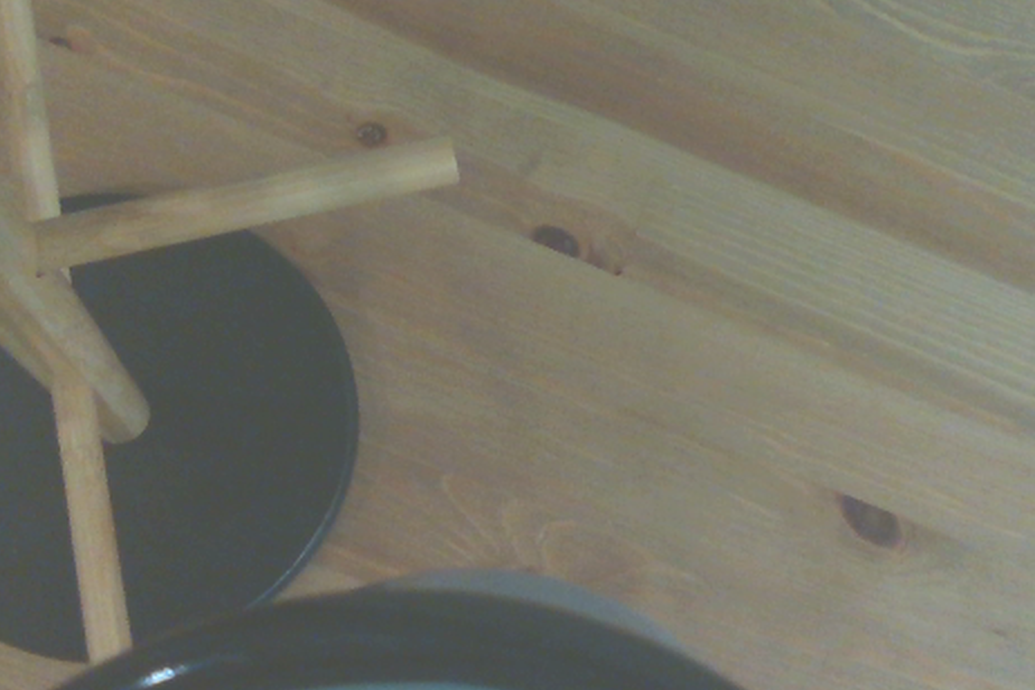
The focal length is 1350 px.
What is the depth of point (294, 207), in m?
0.257
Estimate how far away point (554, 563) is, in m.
0.488
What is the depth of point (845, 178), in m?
0.545
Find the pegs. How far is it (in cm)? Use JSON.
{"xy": [238, 204], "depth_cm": 25.6}
